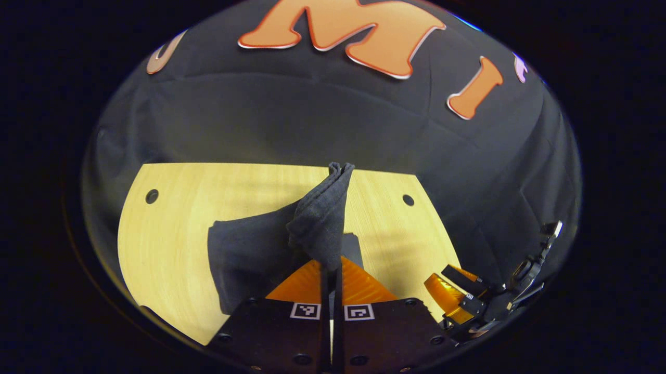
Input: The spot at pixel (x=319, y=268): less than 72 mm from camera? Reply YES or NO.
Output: NO
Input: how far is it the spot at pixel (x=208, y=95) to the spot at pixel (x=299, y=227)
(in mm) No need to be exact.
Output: 388 mm
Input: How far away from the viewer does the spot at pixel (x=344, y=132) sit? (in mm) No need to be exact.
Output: 407 mm
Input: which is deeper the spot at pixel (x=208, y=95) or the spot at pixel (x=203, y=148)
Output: the spot at pixel (x=203, y=148)
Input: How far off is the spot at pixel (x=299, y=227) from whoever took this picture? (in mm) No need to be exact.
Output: 125 mm
